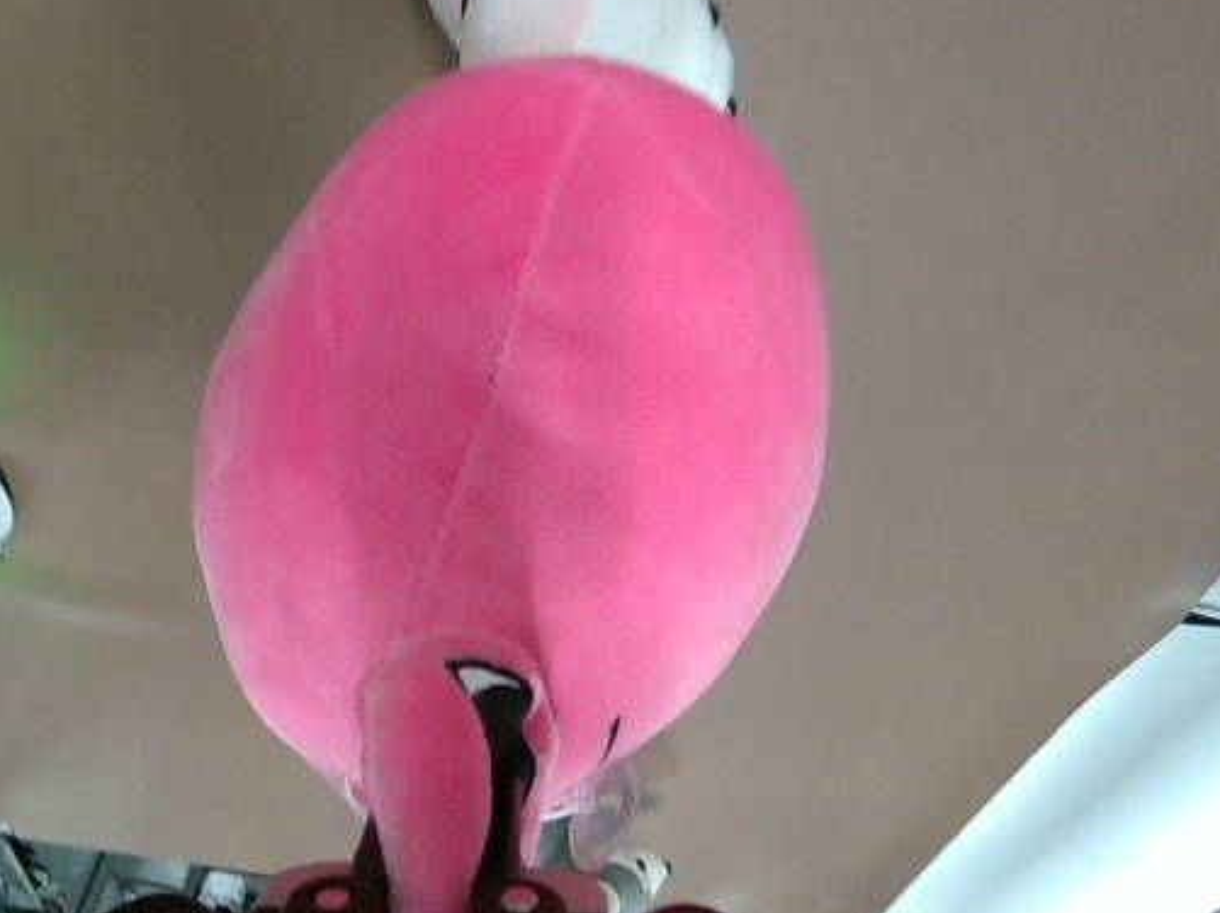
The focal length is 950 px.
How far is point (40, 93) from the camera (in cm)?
53.4
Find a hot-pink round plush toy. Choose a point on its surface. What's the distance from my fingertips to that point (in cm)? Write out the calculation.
Where the fingertips would meet: at (448, 871), depth: about 16.4 cm
Hot-pink round plush toy: at (514, 426), depth: about 16.3 cm
Ahead = object depth - fingertip depth = 16.3 - 16.4 = -0.1 cm
Right of the fingertips: about 1.1 cm
Down from the fingertips: about -7.8 cm
Total distance = sqrt(ahead^2 + right^2 + down^2) = sqrt((-0.1)^2 + 1.1^2 + (-7.8)^2) = 7.9 cm
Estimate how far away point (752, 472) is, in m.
0.18
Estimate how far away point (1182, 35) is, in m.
0.46
